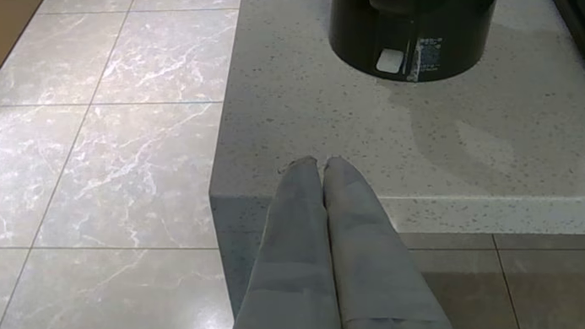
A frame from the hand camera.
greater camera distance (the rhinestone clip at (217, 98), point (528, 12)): not found
distance between point (187, 82) and the floor tiles at (69, 232): 74.1 cm
point (273, 134) depth from viewpoint: 41.5 cm
